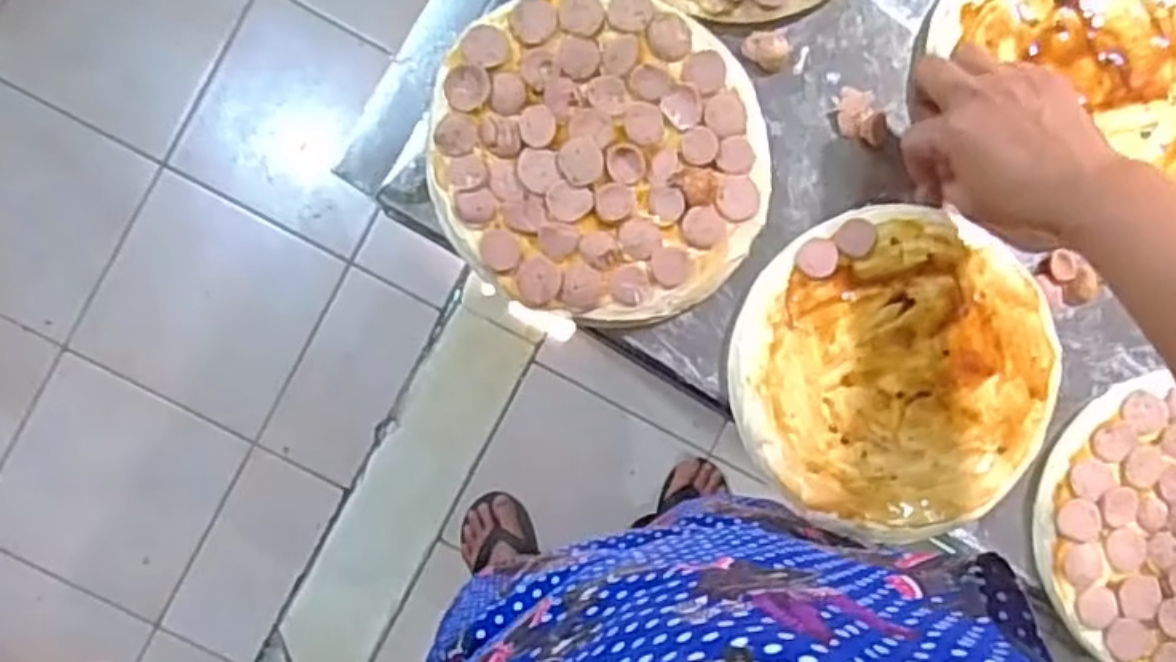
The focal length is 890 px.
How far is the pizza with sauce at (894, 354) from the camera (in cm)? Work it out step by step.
Endpoints: (894, 203), (894, 544)
Real span: about 20.8 cm
Apparent span = 544 - 203 = 341 px
Distance from the camera = focal length * real span / apparent span = 890 * 20.8 / 341 = 54.3 cm
